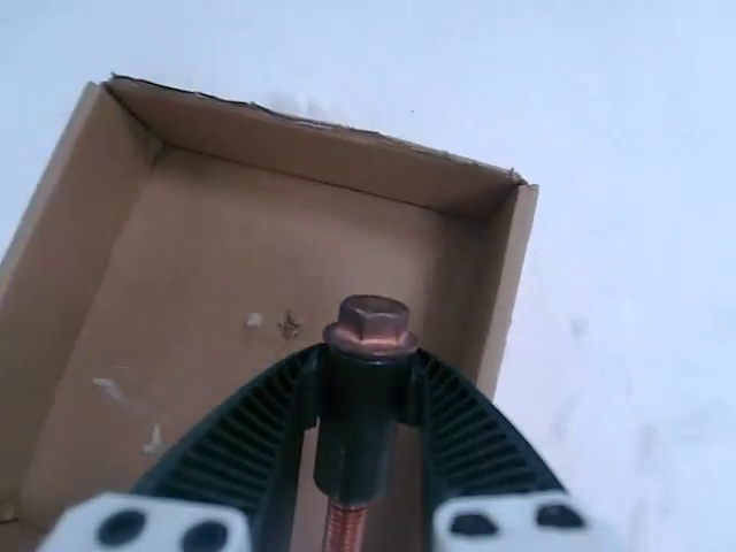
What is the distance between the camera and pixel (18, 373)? 0.163 m
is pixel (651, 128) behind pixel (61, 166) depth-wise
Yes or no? yes
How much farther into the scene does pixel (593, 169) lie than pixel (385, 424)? 0.079 m
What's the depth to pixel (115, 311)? 0.189 m
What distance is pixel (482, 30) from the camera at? 0.215 m
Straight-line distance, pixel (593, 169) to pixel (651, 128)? 0.028 m
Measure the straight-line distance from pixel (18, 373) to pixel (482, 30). 0.210 m
